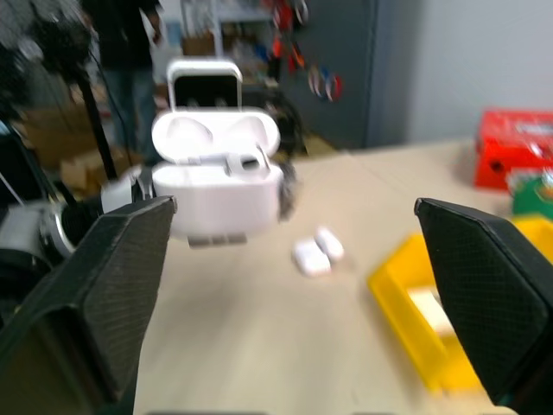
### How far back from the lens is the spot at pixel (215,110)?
Looking through the camera, the spot at pixel (215,110) is about 0.202 metres away.

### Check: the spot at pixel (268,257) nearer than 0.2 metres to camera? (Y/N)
N

